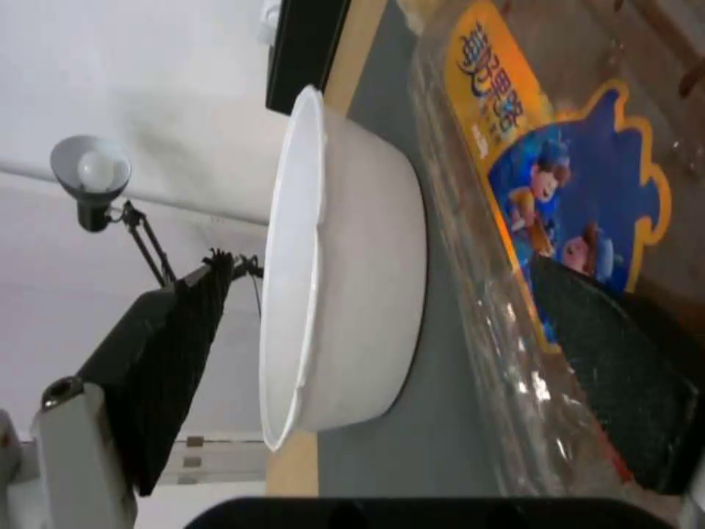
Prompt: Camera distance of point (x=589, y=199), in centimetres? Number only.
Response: 15.2

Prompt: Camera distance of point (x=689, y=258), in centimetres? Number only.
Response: 11.9

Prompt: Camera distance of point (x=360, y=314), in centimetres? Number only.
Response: 23.8

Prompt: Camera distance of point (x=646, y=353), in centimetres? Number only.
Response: 7.6

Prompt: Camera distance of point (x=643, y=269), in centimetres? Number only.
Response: 13.0

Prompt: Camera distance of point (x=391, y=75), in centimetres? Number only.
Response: 37.3

